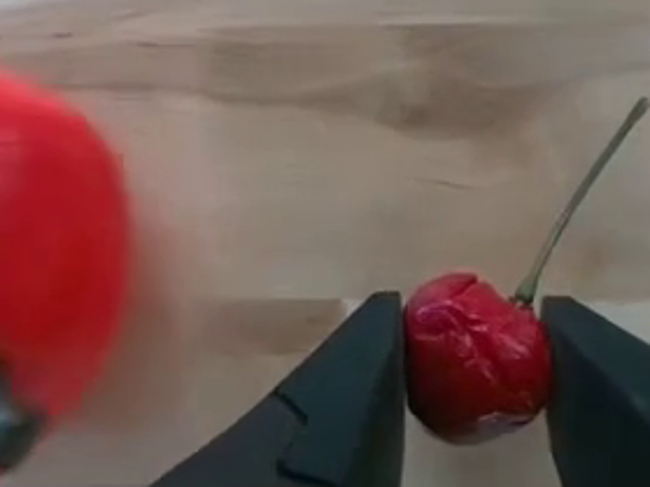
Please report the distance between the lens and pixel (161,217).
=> About 5.1 inches
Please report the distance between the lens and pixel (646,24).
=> About 4.4 inches
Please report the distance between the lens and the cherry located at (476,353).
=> About 3.8 inches
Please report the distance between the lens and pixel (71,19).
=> About 5.2 inches
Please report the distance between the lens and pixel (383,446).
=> About 3.0 inches
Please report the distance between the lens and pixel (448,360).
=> About 3.9 inches
